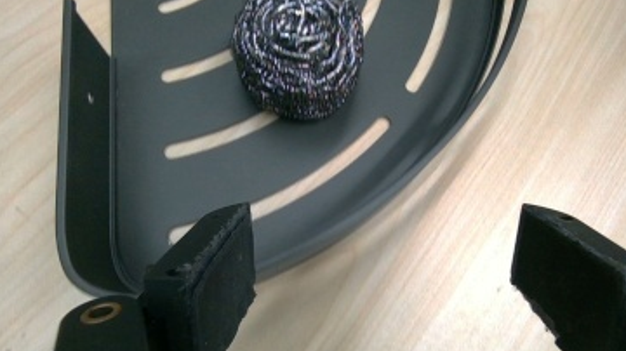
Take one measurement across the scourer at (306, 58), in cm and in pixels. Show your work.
Actual span ≈ 5.4 cm
Opposite edges: (235, 58), (362, 58)
Apparent span = 362 − 235 = 127 px
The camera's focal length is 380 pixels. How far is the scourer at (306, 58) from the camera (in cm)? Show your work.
Depth = focal length × actual span ÷ apparent span = 380 × 5.4 ÷ 127 = 16.2 cm
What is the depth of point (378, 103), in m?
0.196
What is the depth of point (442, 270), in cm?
17.8
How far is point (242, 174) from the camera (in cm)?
17.7
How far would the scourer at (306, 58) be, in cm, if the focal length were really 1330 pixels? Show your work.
Depth = focal length × actual span ÷ apparent span = 1330 × 5.4 ÷ 127 = 56.6 cm
